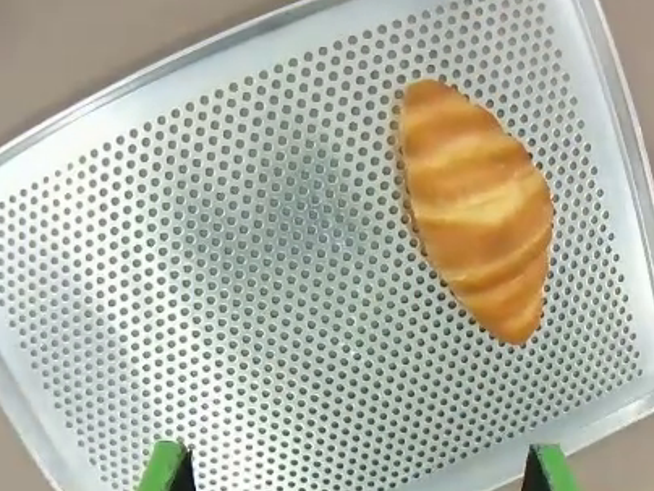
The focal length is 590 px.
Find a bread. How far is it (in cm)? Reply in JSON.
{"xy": [476, 208], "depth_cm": 26.7}
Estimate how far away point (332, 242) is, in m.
0.313
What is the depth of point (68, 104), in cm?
27.7
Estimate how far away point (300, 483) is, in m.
0.351
